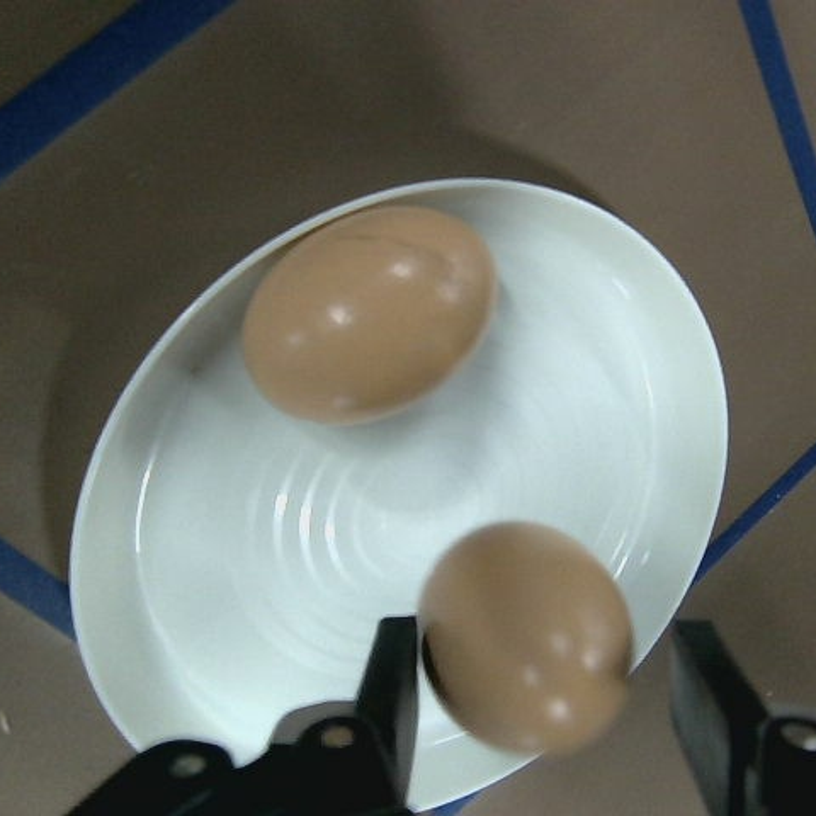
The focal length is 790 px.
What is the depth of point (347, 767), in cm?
10.2
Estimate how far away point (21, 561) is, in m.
0.184
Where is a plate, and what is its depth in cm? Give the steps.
Position in the image: (226, 578)
Opposite edges: (73, 537), (722, 372)
Size in pixels = √((722 − 73)² + (537 − 372)²) = 670 px
Actual size ≈ 17.9 cm
Distance = focal length × actual size / size in pixels = 790 × 17.9 / 670 = 21.1 cm
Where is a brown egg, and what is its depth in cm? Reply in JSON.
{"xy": [526, 634], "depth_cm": 14.1}
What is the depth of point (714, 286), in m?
0.248
